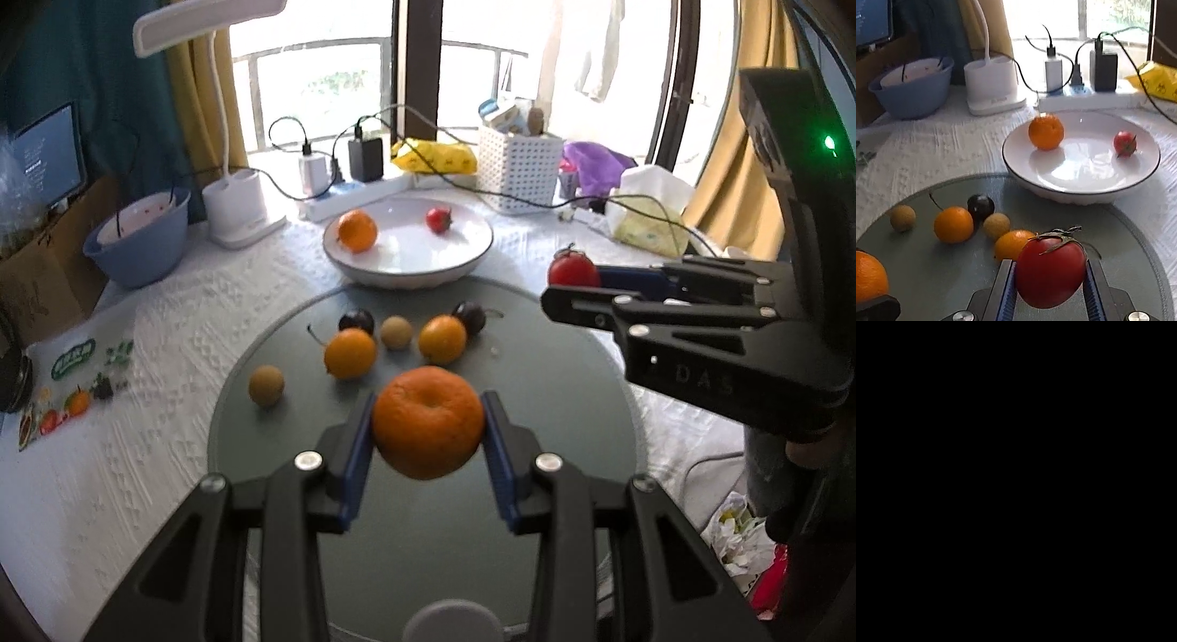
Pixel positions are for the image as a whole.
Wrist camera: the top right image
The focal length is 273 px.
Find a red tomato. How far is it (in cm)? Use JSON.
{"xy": [1050, 273], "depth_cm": 10.6}
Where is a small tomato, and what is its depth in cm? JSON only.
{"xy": [1123, 143], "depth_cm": 30.7}
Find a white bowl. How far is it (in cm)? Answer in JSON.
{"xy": [1141, 180], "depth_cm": 24.5}
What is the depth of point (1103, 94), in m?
0.42
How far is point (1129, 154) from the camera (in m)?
0.31
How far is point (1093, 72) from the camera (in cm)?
40.5
